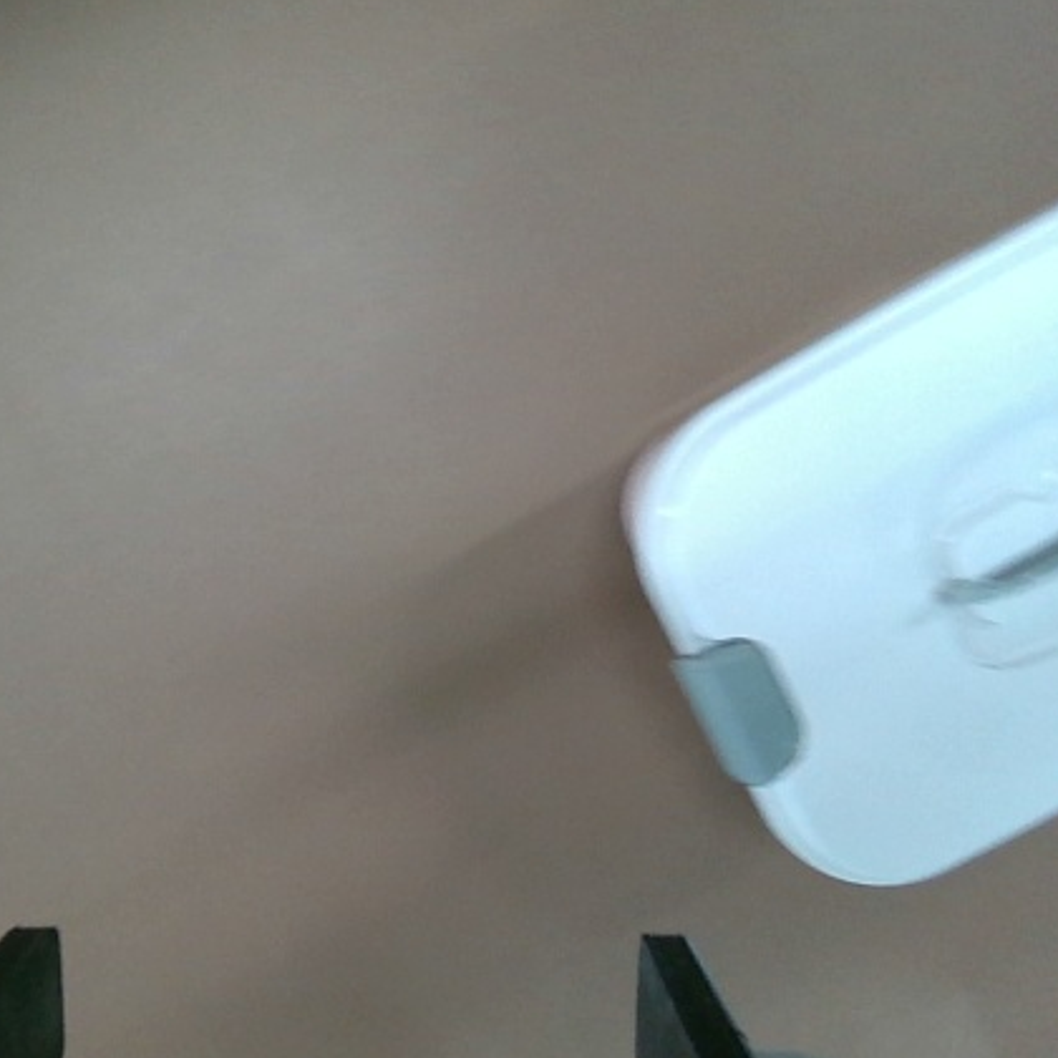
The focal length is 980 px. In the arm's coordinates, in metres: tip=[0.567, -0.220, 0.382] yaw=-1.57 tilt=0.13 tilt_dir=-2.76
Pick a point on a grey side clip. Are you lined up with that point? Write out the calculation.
Grey side clip: pixel (736, 711)
Spot straight below the gripper: (363, 557)
Offset right in the image ≈ 0.156 m
Offset up in the image ≈ -0.045 m
Image right, in the arm's axes = (cos(yaw), sin(yaw)) = (cos(-1.57), sin(-1.57)) = (0.001, -1.000)
Image up, in the arm's axes = (-sin(yaw), cos(yaw)) = (1.000, 0.001)
Move = offset right × image right + offset up × image up = 0.156 × (0.001, -1.000) + (-0.045) × (1.000, 0.001) = (-0.045, -0.156) m
New position = tip + move = (0.567, -0.220) + (-0.045, -0.156) = (0.522, -0.376) m
Length of the move = √((-0.045)² + (-0.156)²) = 0.162 m
Lined up (within 0.02 m)? 0.162 ≥ 0.02, so no
